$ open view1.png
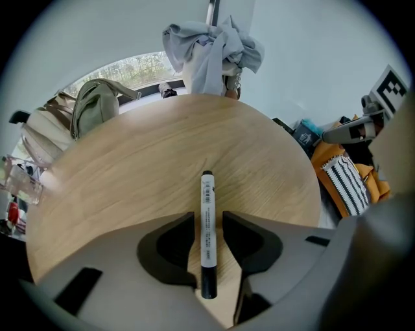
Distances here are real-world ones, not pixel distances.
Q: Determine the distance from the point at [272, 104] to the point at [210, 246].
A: 115.2 centimeters
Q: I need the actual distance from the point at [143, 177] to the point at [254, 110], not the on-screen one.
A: 33.7 centimeters
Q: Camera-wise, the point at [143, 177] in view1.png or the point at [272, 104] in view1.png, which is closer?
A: the point at [143, 177] in view1.png
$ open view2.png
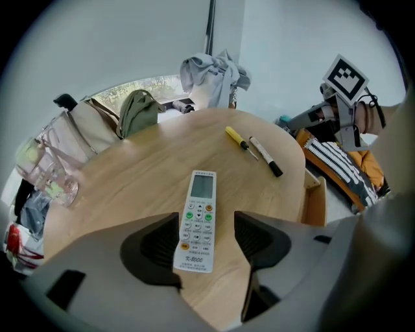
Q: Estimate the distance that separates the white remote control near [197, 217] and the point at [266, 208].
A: 12.3 centimeters
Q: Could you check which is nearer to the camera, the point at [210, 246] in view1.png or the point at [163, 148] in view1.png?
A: the point at [210, 246] in view1.png
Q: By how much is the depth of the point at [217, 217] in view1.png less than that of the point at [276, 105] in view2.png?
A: 98.4 centimeters
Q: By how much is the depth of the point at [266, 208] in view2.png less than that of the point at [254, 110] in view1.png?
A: 11.5 centimeters
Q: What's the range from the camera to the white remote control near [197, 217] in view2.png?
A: 11.9 centimeters
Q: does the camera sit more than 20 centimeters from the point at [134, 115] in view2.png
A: yes
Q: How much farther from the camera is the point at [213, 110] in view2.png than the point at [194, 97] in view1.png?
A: 17.3 centimeters
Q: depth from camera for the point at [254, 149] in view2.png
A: 26.0 centimeters
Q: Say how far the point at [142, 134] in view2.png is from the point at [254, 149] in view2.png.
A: 36.0 centimeters
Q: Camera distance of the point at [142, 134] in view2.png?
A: 28.8 centimeters
